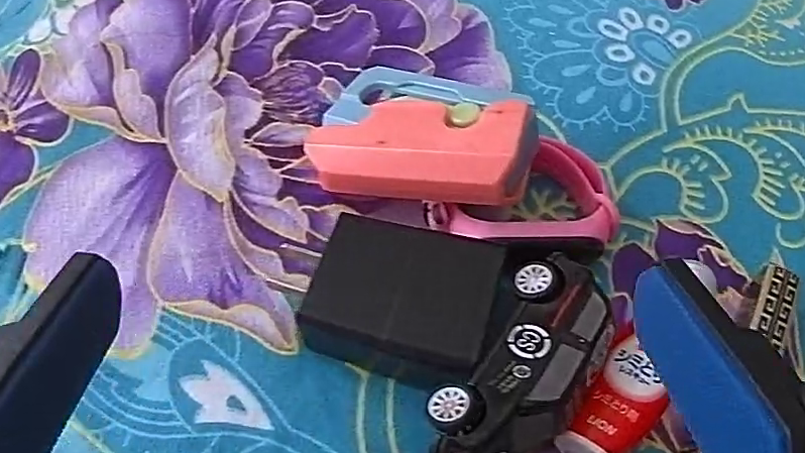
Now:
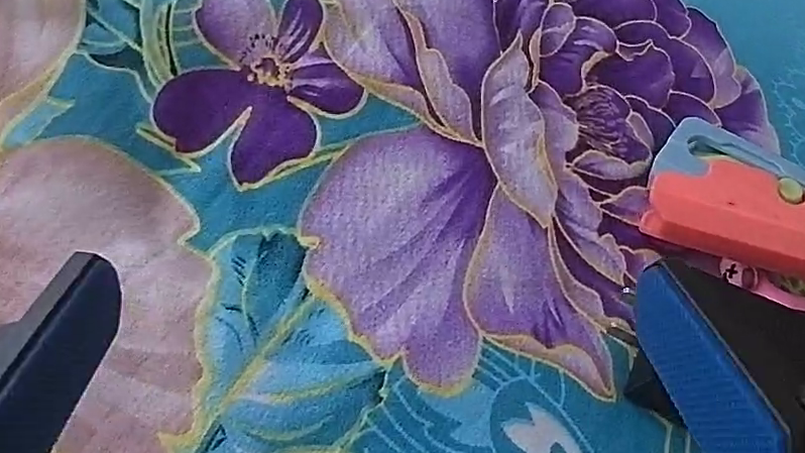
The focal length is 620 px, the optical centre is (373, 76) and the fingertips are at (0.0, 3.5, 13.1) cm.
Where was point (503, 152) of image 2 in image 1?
[184, 143]
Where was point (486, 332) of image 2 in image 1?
[165, 301]
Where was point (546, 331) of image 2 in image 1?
[221, 294]
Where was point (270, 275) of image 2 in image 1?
[3, 278]
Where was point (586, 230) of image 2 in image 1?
[264, 197]
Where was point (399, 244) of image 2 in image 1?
[95, 237]
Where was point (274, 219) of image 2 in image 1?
[8, 234]
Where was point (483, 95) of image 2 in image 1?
[168, 97]
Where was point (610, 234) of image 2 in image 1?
[291, 197]
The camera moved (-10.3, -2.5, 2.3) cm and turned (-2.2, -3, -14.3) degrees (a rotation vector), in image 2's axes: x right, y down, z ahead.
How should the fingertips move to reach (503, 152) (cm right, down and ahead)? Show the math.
Same point in image 1: (184, 143)
Lens distortion: small
Without the rotation = (184, 143) rotated by (2.2, 3, 14.3) degrees = (211, 75)
Disparity in x = 211 - 503 = -292 px
Pixels from centre = 211 - 373 = -162 px
Depth = (focal length × move right - pixels from centre × move ahead) / disparity = (620 × (-10.3) - (-162) × 2.3) / (-292) = (-6386 - (-372.6)) / (-292) = -6013.4 / (-292) = 20.6 cm
Right of the camera = (x - centre x) × depth / focal length = (503 - 373) × 20.6 / 620 = 4.3 cm
Down from the camera = (y - centre y) × depth / focal length = (152 - 76) × 20.6 / 620 = 2.5 cm
Offset = (right, down, depth) - fingertips = (4.3, 2.5, 20.6) - (0.0, 3.5, 13.1) = (4.3, -1.0, 7.5) cm
Between the fingers? no
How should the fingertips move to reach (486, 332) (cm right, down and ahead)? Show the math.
Same point in image 1: (165, 301)
Lens distortion: too large to triangulate
Depth by eye ≈ 16.2 cm
Right of the camera ≈ 3.2 cm
Down from the camera ≈ 7.2 cm
Offset = (right, down, depth) - fingertips = (3.2, 7.2, 16.2) - (0.0, 3.5, 13.1) = (3.2, 3.7, 3.1) cm
Between the fingers? no
